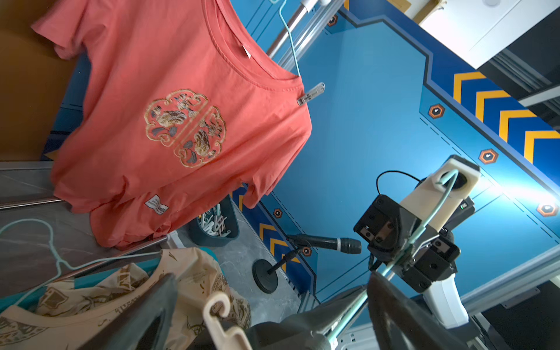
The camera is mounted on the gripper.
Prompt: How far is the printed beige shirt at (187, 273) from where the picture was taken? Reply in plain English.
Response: I'd say 0.430 m.

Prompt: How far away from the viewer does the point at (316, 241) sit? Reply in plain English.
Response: Roughly 0.648 m.

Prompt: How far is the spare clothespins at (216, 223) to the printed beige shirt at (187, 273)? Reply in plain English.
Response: Looks like 0.247 m.

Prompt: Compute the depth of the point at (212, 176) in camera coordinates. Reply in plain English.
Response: Roughly 0.435 m from the viewpoint.

